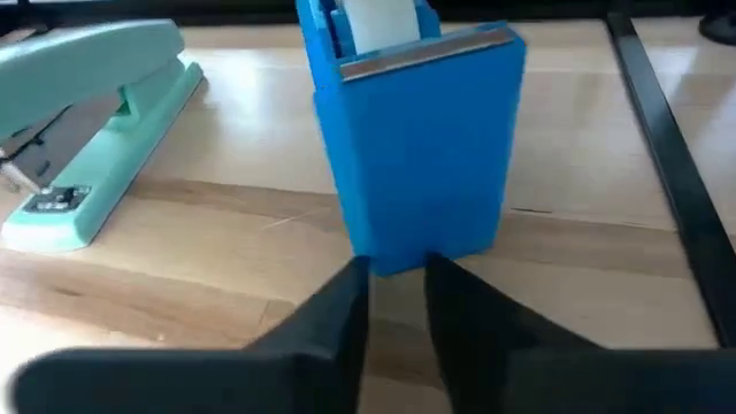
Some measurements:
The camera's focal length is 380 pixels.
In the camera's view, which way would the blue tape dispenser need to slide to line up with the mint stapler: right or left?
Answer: left
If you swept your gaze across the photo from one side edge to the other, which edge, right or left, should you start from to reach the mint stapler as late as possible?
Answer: right
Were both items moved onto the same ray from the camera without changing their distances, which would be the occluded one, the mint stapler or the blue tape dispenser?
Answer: the mint stapler
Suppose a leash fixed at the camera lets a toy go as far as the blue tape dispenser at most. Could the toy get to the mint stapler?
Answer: no
